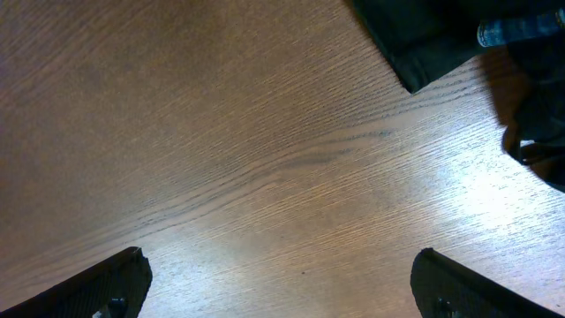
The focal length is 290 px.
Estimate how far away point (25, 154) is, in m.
0.282
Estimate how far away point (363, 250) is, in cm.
27.4
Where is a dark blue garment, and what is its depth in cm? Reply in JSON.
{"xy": [499, 32], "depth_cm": 15.0}
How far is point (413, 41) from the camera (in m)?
0.191
